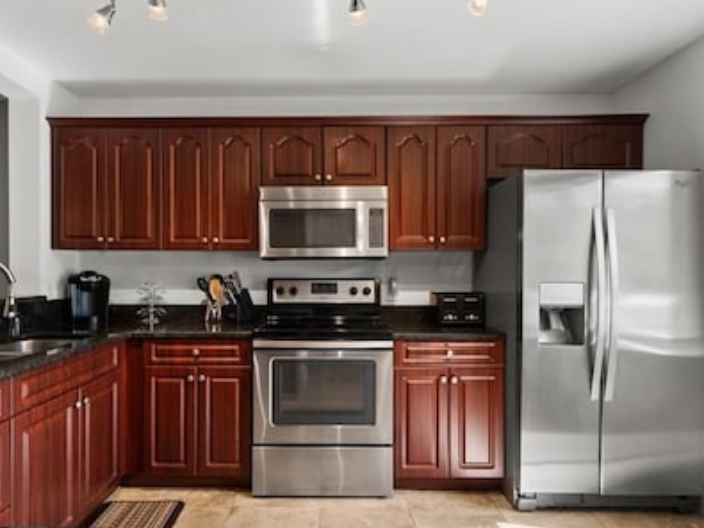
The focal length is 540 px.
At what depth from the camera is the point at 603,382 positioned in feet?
9.64

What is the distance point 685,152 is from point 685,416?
1439mm

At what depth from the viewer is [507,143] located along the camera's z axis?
3.54 meters

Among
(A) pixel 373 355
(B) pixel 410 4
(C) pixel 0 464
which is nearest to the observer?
(C) pixel 0 464

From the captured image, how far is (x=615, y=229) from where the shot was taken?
292cm

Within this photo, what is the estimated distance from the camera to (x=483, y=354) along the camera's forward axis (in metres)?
3.19

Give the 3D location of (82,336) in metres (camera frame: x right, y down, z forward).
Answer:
(-1.52, 0.41, 2.98)

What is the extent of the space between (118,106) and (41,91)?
0.54m

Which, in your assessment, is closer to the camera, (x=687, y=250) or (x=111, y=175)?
(x=687, y=250)

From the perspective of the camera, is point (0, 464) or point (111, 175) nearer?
point (0, 464)

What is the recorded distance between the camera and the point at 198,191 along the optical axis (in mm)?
3480

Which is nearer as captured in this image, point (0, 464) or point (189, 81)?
point (0, 464)

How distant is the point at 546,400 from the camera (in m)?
2.95

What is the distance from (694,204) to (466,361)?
144 centimetres

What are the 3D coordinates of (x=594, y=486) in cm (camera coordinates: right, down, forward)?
(128, 118, 293)

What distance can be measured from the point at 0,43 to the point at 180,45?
98 centimetres

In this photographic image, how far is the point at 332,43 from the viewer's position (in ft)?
9.58

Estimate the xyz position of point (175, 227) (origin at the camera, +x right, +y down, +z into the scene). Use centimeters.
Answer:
(-115, -24, 347)

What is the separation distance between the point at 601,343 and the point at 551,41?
1606 millimetres

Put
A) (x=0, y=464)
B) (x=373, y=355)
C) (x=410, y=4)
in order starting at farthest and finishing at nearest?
1. (x=373, y=355)
2. (x=410, y=4)
3. (x=0, y=464)

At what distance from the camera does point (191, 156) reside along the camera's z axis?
3478mm

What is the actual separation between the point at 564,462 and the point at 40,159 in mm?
3542

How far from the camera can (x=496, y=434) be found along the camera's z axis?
317 centimetres
